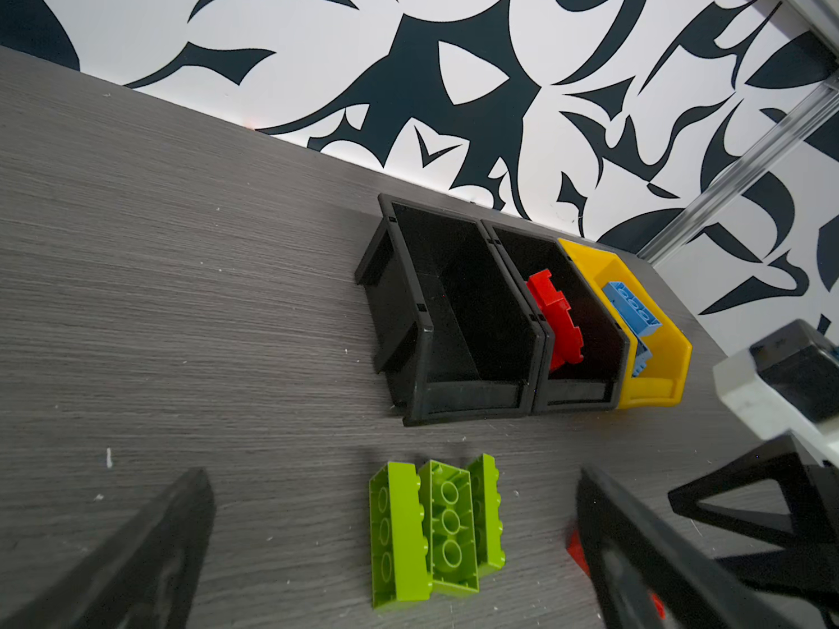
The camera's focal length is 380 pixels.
Pointing the fingers straight at the lime green plastic brick at (397, 541) calls for a shift of 0.5cm right and 12.2cm down.
Distance from the claw tips to the outer black bin at (461, 340) is estimated at 29.1cm.
Seen from the camera, the lime green plastic brick at (397, 541) lies at a depth of 20.4cm.
Seen from the wrist camera, the lime green lego at (483, 468) is offset from the fingertips by 6.8cm right.
Aligning the TCP with the yellow bin at (655, 389) requires a shift to the right.
The picture puts the yellow bin at (655, 389) at a depth of 40.1cm.
Looking down the gripper's axis, the fingertips are behind the lime green lego at (483, 468) by 11.8cm.
